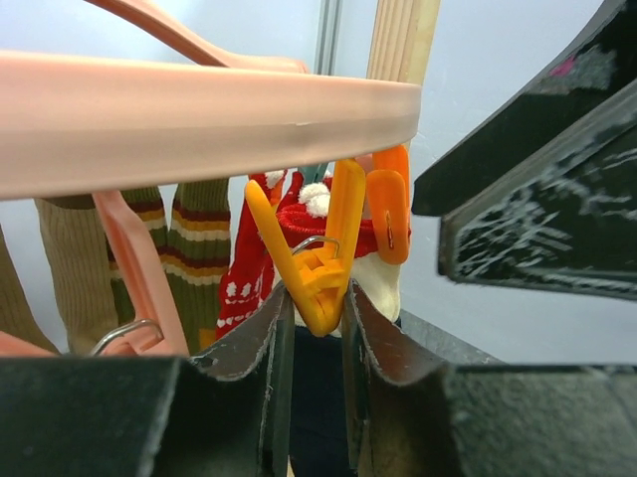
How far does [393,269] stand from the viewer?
189 mm

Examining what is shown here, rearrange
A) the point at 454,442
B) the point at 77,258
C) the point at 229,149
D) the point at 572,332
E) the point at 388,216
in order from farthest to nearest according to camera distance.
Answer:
the point at 572,332 → the point at 77,258 → the point at 388,216 → the point at 229,149 → the point at 454,442

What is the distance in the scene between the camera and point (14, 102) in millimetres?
43

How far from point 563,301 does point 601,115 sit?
2.154 ft

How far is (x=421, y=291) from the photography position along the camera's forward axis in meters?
0.78

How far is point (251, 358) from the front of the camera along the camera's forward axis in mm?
77

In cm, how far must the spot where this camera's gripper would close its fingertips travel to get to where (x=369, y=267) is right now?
4.4

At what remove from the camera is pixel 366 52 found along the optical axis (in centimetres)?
71.9

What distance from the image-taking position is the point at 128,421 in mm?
31

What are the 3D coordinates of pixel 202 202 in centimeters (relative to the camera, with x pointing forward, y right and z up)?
(35.0, -10.9, 3.4)

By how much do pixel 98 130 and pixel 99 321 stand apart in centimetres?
39.3

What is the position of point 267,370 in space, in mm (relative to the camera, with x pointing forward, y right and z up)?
(70, -10, -23)

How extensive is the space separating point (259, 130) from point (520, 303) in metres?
0.70

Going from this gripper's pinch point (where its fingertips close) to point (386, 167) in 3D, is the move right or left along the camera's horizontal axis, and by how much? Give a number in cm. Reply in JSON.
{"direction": "right", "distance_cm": 2.7}

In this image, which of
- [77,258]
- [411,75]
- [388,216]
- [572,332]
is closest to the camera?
[388,216]

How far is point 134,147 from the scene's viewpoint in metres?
0.05

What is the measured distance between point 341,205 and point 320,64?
72.7cm

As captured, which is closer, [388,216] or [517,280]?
[517,280]

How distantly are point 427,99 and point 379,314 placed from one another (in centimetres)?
64.8

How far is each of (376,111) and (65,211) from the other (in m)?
0.33

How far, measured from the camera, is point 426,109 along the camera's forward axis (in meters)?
0.68

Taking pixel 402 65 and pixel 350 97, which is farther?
pixel 402 65

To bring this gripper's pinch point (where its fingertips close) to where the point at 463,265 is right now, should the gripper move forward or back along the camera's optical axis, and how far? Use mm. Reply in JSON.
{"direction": "back", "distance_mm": 76}

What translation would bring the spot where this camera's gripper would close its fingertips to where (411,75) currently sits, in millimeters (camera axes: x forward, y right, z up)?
(102, 58, 126)

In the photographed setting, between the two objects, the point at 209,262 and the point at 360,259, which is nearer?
the point at 360,259

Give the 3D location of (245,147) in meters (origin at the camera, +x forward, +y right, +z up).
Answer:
(0.062, -0.013, 0.015)

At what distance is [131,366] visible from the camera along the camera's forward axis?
1.34 inches
